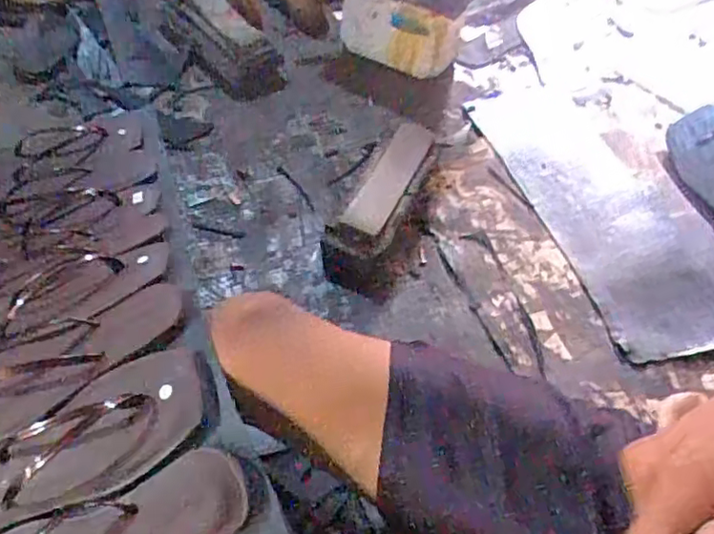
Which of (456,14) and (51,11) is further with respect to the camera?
(51,11)

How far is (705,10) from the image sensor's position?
3.592 ft

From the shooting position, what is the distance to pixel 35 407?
0.528 meters

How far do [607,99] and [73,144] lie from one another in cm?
76.8

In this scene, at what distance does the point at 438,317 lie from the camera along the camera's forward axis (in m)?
0.758

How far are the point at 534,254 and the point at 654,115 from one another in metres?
0.311

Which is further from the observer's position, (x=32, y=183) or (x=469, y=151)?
(x=469, y=151)

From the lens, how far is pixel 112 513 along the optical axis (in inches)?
17.87

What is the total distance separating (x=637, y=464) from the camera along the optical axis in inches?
14.09

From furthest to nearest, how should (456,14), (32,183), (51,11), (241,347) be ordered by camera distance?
(51,11)
(456,14)
(32,183)
(241,347)

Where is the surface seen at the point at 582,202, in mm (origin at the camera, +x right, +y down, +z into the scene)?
(293, -87, 871)

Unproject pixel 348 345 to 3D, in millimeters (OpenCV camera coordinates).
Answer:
(-9, 65, 520)

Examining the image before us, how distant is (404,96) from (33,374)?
675mm

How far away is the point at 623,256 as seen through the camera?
0.820 meters

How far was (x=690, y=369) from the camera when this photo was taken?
73.0 cm

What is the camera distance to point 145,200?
0.730 meters

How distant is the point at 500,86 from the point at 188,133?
0.485 meters

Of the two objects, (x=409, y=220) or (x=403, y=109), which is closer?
(x=409, y=220)

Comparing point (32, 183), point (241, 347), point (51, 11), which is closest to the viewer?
point (241, 347)

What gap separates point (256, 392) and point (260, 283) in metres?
0.305

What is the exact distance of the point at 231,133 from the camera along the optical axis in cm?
90.0

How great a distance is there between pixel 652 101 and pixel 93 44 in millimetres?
888

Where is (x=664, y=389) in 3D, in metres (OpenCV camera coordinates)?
(0.319, 0.129, 0.712)
